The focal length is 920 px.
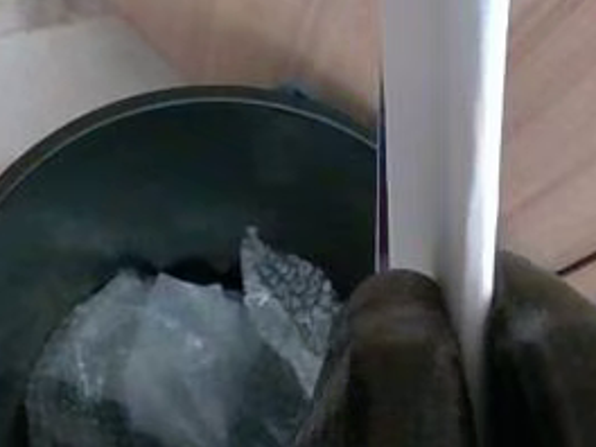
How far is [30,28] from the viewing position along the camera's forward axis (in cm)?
74.4

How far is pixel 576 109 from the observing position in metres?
0.376

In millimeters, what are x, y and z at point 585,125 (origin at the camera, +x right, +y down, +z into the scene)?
(120, -41, 379)

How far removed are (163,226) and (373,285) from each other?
52.3 centimetres

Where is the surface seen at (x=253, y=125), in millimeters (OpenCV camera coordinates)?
(-23, -51, 474)

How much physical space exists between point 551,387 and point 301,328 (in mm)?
470

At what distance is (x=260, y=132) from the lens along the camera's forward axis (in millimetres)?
481

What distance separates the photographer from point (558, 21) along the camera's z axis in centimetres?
34.8

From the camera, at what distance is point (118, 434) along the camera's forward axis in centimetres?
62.6

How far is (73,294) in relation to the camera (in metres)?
0.618

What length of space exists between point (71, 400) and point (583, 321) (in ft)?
1.959

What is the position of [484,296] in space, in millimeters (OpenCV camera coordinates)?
(17, 7, 81)

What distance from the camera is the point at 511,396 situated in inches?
2.82

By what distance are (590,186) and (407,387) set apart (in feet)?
1.196

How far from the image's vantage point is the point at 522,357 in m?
0.071

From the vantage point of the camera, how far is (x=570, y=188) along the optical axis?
42.0 cm

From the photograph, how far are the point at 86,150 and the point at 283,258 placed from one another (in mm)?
153
